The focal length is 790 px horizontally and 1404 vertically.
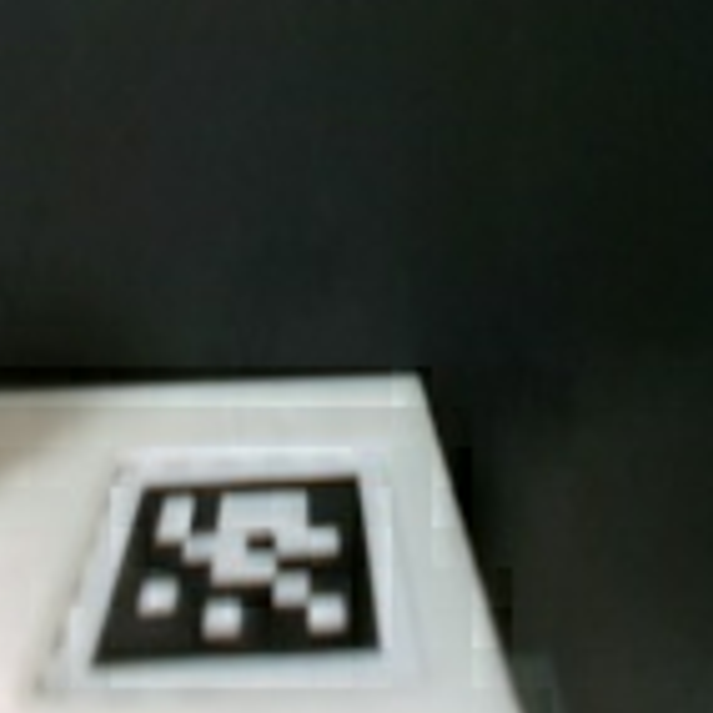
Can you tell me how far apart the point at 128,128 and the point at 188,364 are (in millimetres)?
16

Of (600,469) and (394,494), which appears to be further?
(600,469)

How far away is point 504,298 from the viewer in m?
0.089

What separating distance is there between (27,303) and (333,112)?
37 millimetres

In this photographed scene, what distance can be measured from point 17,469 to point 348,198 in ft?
0.122

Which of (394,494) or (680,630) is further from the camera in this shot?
(680,630)

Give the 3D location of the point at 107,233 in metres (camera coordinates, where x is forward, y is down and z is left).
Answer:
(0.087, -0.008, 0.028)

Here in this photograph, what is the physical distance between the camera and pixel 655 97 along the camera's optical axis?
0.085 metres

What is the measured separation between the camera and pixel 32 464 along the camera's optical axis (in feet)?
0.250

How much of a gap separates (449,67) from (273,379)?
0.028m

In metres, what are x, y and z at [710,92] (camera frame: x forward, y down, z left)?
(0.085, -0.016, -0.037)

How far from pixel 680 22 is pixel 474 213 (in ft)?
0.078

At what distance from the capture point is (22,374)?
8.9 cm

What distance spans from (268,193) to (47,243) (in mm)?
25

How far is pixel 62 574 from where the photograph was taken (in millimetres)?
62

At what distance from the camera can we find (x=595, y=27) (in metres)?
0.084

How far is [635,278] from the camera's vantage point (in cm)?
8.9

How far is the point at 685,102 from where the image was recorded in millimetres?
85

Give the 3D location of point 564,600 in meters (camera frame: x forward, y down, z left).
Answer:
(0.095, 0.016, -0.024)

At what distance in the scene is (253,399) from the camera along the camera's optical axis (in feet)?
0.287
